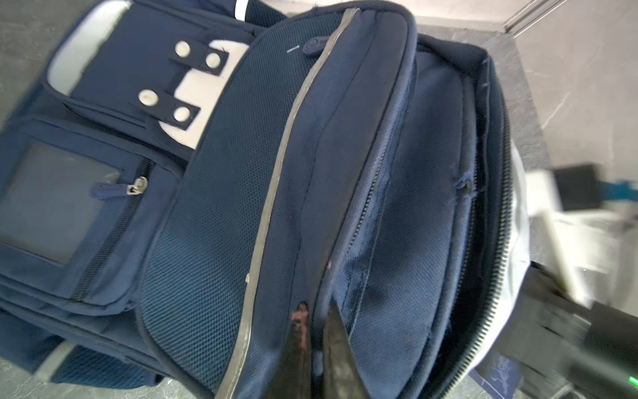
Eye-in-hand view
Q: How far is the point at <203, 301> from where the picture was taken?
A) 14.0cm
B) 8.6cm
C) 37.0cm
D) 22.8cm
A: A) 14.0cm
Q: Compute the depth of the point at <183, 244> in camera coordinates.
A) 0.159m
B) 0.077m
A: A) 0.159m
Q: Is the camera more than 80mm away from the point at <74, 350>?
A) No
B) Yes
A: B) Yes
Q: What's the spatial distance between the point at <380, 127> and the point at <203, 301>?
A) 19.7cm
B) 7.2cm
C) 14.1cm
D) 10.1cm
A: C) 14.1cm
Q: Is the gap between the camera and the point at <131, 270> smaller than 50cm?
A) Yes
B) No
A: A) Yes
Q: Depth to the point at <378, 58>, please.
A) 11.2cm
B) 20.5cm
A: A) 11.2cm
